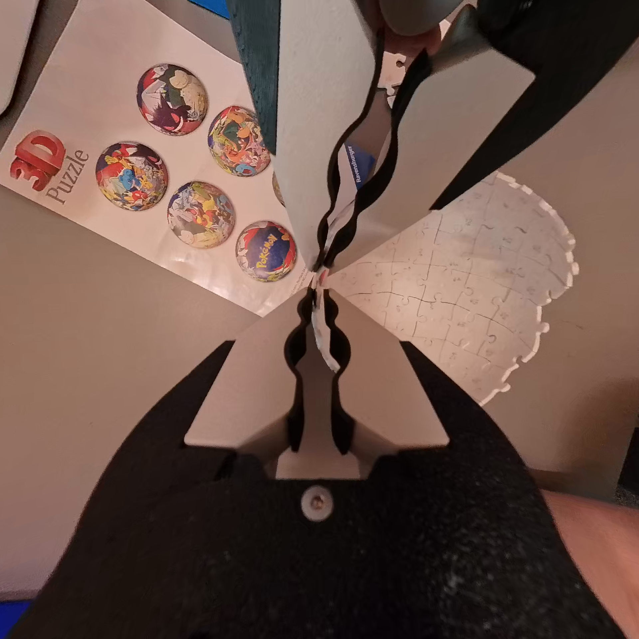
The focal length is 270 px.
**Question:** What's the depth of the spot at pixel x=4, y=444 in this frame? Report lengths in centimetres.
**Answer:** 18.5 centimetres

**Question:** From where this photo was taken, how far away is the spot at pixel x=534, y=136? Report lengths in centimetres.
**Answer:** 7.4 centimetres

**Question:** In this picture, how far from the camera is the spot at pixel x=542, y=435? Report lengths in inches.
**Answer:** 10.3 inches

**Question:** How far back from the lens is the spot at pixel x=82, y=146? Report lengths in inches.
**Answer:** 7.0 inches

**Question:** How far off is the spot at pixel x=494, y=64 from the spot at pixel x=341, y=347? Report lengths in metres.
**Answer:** 0.087 metres

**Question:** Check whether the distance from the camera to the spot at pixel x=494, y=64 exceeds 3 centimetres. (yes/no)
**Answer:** yes

